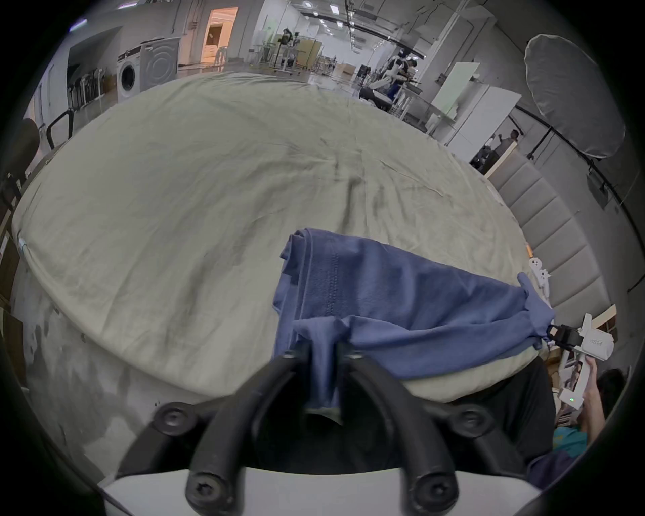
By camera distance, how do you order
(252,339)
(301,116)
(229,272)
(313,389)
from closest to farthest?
(313,389)
(252,339)
(229,272)
(301,116)

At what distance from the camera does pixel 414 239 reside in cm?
23.8

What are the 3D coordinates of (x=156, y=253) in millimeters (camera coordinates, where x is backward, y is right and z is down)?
(-126, -145, -5)

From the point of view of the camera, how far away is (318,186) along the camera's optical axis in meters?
0.228

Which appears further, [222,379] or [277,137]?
[277,137]

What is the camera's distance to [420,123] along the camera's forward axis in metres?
3.711

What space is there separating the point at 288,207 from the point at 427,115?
230.16 inches

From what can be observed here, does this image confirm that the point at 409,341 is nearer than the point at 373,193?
Yes

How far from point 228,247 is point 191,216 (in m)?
0.057

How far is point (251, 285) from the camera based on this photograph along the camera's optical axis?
0.143 meters

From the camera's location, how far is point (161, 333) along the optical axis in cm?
9.8

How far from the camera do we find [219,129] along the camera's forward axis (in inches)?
9.55

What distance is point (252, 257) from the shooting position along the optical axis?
0.511 feet

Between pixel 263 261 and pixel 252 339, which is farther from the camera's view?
pixel 263 261

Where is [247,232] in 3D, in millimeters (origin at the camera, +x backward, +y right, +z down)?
(-166, -69, -24)

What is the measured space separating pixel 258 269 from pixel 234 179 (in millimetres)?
122

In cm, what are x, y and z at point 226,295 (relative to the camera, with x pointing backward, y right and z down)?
(-13.2, -7.3, 2.8)

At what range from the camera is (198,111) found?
26.5cm

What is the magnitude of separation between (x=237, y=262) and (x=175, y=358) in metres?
0.090

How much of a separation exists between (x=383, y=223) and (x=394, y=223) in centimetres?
2.0

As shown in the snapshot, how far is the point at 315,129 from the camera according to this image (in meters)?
0.327

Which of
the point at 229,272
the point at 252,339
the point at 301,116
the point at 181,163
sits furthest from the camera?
the point at 301,116

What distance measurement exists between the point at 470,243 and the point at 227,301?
1.348 ft
